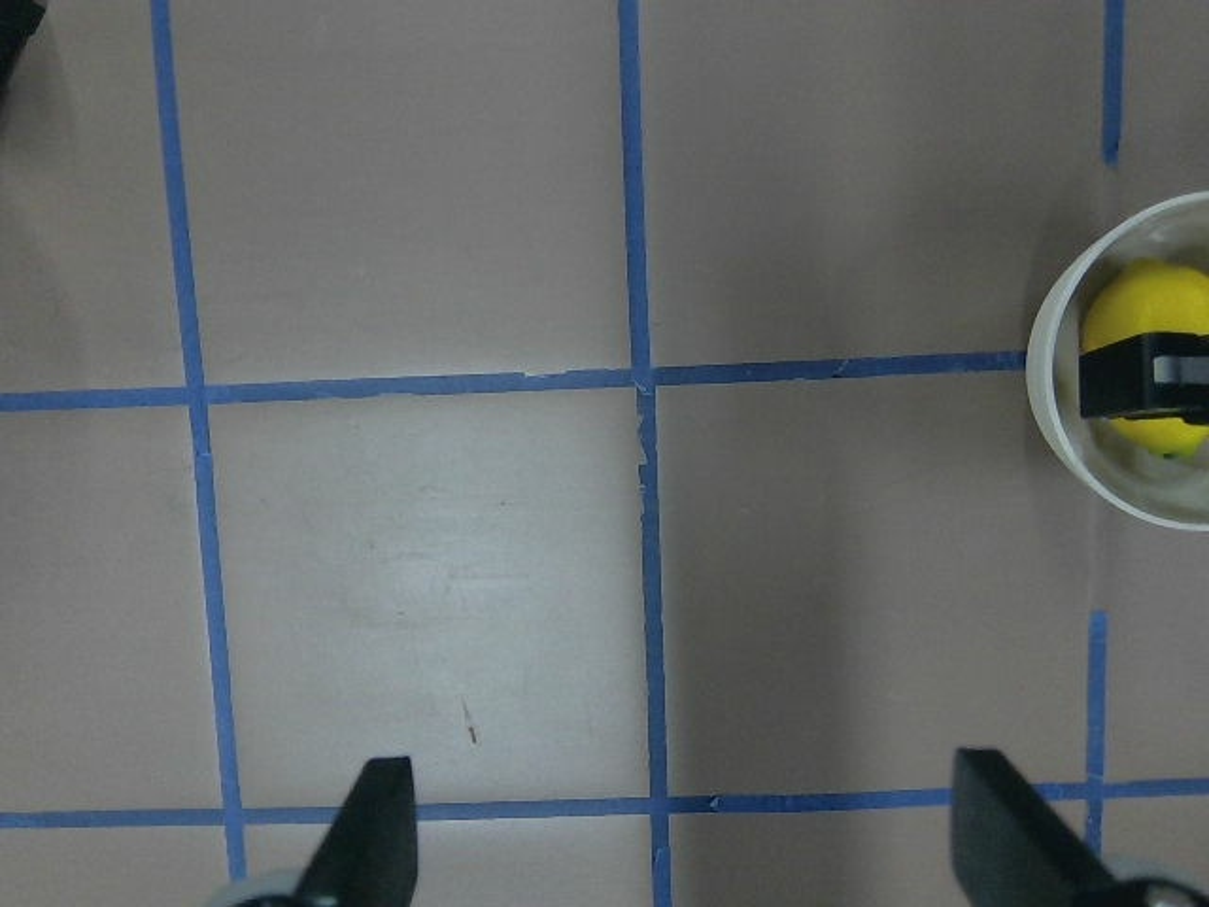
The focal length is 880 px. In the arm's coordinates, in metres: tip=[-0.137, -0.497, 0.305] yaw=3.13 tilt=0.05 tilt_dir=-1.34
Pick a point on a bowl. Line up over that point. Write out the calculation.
Bowl: at (1087, 463)
Where the gripper would land: (644, 524)
Offset right in the image ≈ 0.217 m
Offset up in the image ≈ 0.031 m
Image right, in the arm's axes = (cos(yaw), sin(yaw)) = (cos(3.13), sin(3.13)) = (-1.000, 0.012)
Image up, in the arm's axes = (-sin(yaw), cos(yaw)) = (-0.012, -1.000)
Move = offset right × image right + offset up × image up = 0.217 × (-1.000, 0.012) + 0.031 × (-0.012, -1.000) = (-0.217, -0.028) m
Target = tip + move = (-0.137, -0.497) + (-0.217, -0.028) = (-0.354, -0.525) m
Length of the move = √((-0.217)² + (-0.028)²) = 0.219 m
Lined up before moving (within 0.02 m)? 0.219 ≥ 0.02, so no
